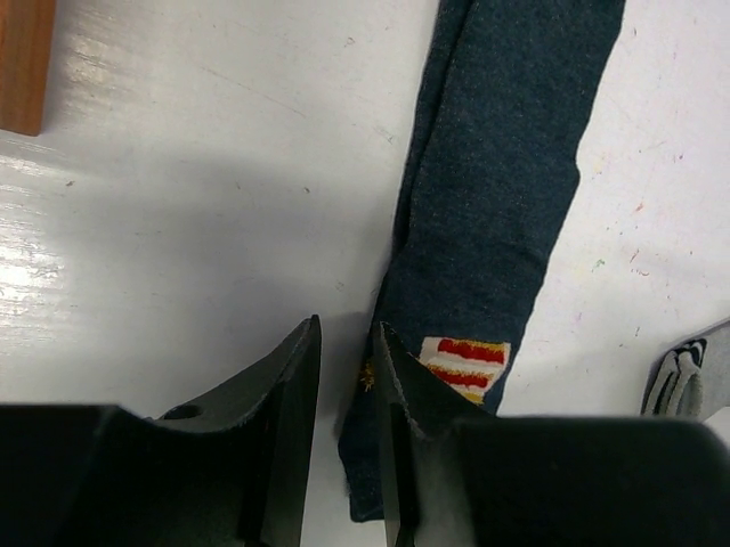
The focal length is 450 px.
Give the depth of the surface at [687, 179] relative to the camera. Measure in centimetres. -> About 25.2 centimetres from the camera.
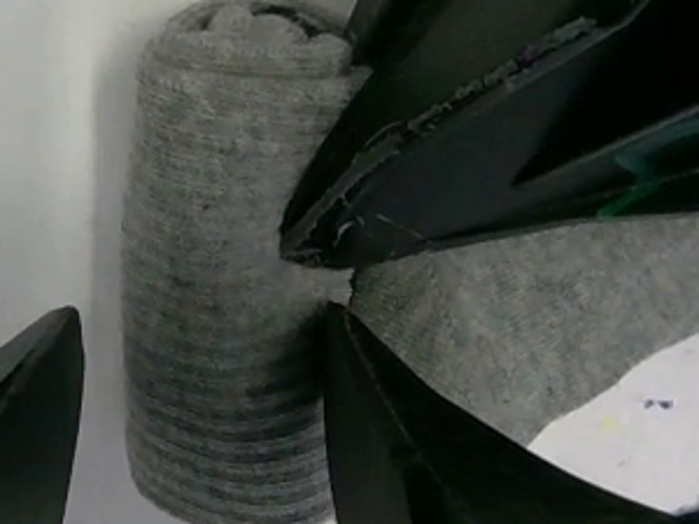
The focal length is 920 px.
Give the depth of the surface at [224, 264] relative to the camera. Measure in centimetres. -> About 13.3 centimetres from the camera.
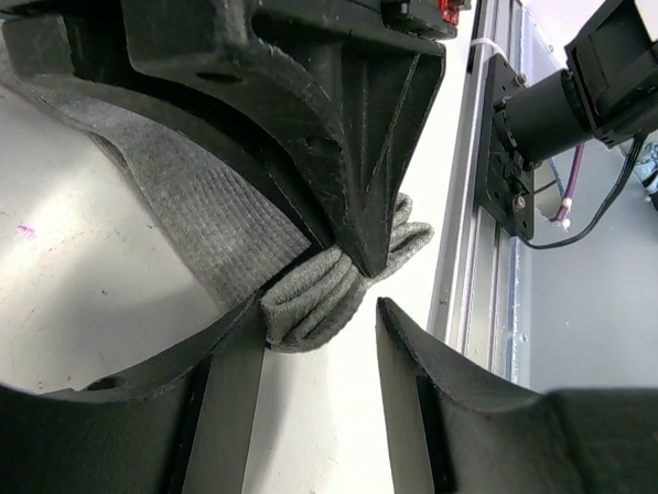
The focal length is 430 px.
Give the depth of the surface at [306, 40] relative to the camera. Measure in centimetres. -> About 7.2 centimetres from the camera.
